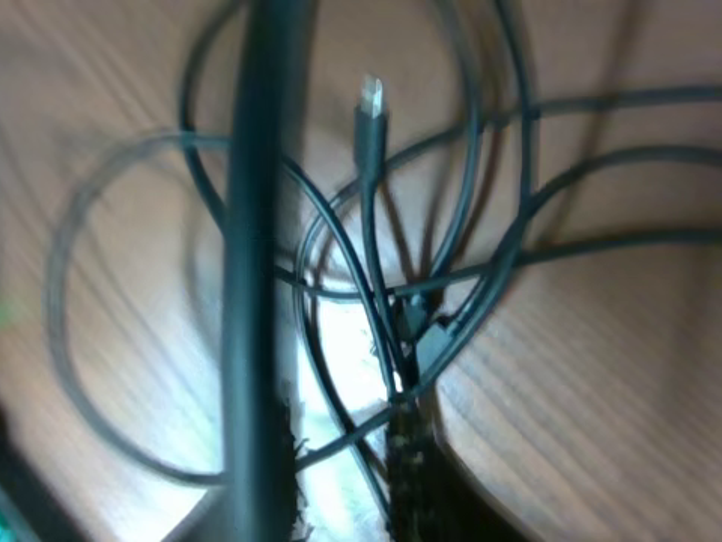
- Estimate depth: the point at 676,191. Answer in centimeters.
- 16.9 cm
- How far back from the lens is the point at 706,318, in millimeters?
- 170 mm
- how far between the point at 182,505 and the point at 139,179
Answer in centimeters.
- 16.7 cm
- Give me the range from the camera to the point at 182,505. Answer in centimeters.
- 24.4 cm
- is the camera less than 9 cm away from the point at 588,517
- no
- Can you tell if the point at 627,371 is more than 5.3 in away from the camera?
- yes
